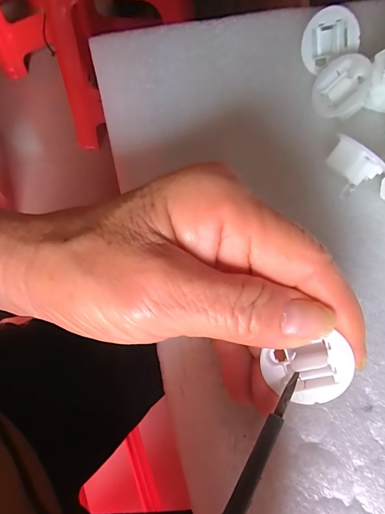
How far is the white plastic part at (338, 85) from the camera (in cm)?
19.6
